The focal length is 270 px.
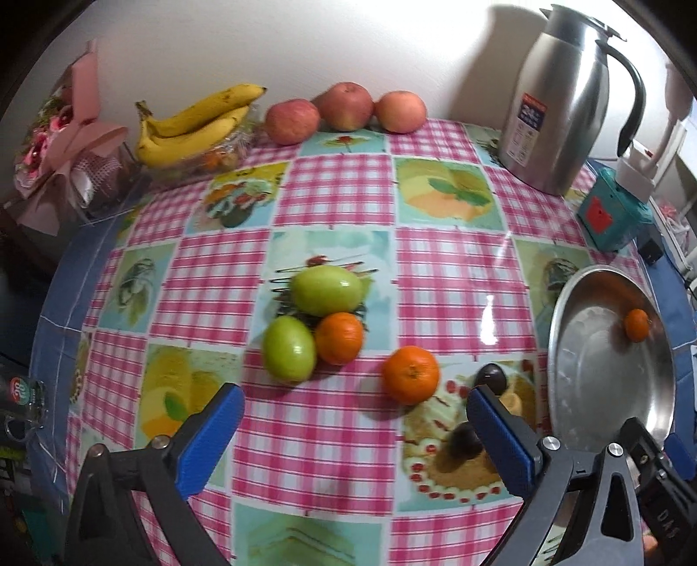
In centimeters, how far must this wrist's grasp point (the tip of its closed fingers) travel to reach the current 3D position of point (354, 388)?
6.6

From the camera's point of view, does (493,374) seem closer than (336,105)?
Yes

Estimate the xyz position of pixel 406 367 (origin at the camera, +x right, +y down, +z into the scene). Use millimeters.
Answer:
(34, 38, 163)

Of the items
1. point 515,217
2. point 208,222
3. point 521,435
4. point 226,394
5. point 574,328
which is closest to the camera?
point 521,435

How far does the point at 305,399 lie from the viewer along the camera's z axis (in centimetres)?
18.9

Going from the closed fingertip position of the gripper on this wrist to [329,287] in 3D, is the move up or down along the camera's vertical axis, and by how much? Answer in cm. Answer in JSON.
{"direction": "up", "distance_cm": 4.8}

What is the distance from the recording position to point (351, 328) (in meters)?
0.179

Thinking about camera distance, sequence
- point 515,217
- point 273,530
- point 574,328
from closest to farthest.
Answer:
1. point 273,530
2. point 574,328
3. point 515,217

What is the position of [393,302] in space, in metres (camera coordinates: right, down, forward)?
(0.033, -0.003, 0.216)

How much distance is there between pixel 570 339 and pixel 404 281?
0.171 meters

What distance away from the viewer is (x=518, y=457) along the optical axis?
6.1cm

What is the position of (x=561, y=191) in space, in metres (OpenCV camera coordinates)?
(0.287, -0.159, 0.259)

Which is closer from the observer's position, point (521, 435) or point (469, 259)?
point (521, 435)

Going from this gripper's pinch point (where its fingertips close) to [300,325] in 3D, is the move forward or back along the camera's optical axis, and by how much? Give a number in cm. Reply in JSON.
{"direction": "forward", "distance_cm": 5.5}

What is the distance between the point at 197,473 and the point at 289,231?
0.231 meters

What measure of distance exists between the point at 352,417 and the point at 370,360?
0.149 feet

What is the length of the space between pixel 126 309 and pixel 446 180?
40.9 centimetres

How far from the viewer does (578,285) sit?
0.179 meters

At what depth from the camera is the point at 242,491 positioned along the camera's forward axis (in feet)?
0.519

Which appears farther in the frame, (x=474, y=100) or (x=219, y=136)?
(x=474, y=100)

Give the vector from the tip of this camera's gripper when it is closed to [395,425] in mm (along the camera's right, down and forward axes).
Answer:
(31, 51, 47)

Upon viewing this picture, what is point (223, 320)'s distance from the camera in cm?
22.0

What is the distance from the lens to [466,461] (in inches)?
6.32

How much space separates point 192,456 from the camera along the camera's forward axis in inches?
2.41

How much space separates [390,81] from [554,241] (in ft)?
1.061

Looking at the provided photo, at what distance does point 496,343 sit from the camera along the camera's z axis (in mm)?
195

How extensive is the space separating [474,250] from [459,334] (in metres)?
0.088
